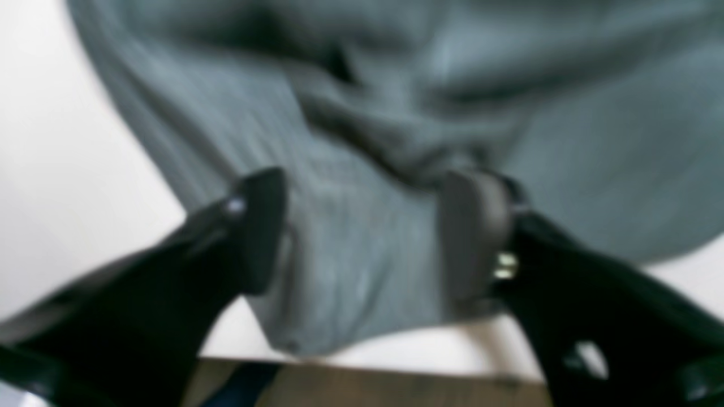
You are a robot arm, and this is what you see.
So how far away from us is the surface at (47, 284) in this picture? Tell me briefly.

Looks like 17.4 centimeters.

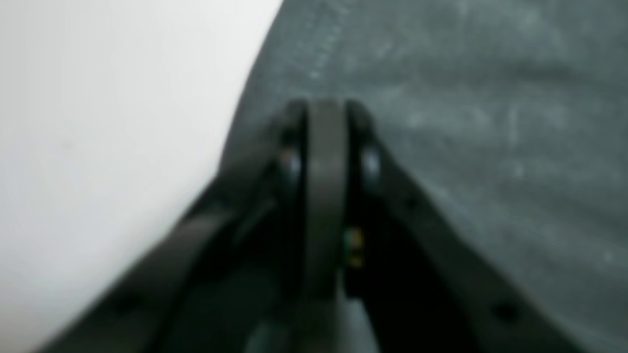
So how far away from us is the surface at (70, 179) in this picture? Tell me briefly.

Looks like 11.2 centimeters.

